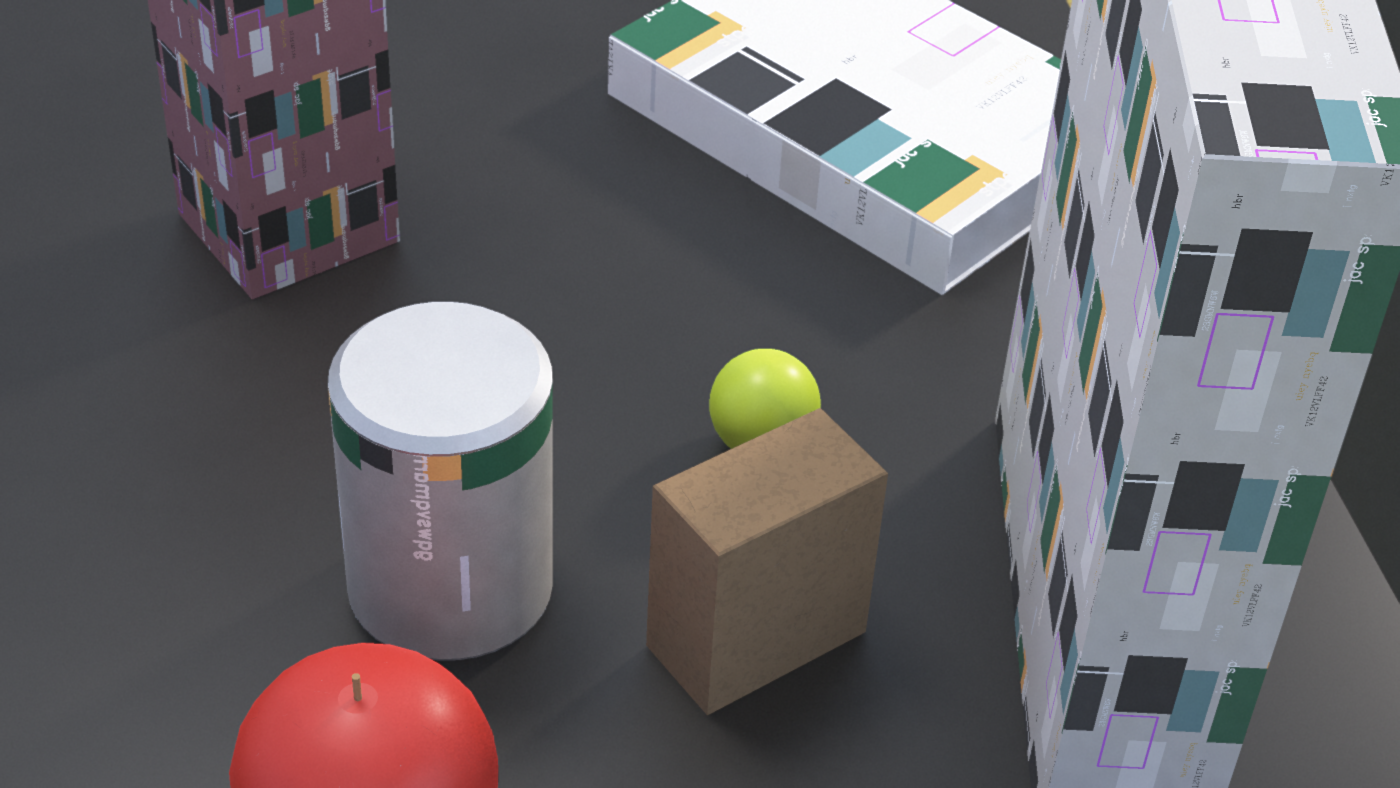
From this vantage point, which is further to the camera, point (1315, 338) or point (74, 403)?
point (74, 403)

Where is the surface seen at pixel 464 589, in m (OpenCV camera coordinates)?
(-0.080, 0.067, 0.773)

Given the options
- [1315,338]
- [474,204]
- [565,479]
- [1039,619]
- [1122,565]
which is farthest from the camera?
[474,204]

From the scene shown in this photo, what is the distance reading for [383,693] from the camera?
0.69 meters

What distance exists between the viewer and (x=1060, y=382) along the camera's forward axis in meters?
0.75

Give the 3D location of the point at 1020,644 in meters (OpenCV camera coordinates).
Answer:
(0.114, 0.089, 0.810)

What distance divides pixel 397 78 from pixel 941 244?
27.9 cm

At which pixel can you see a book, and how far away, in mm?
(857, 116), 995 mm

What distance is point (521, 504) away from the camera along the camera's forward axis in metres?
0.76

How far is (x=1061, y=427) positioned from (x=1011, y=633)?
108 millimetres

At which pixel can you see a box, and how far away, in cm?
[763,558], 74.9 cm

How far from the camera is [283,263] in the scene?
0.94 m

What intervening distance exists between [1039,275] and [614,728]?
0.22 metres

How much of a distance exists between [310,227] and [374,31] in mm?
91

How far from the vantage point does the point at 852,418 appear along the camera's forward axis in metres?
0.90

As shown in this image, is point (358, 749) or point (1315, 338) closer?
point (1315, 338)

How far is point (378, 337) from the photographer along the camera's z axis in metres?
0.76

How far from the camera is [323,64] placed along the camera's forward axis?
0.89 meters

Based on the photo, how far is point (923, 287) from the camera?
96.2 cm
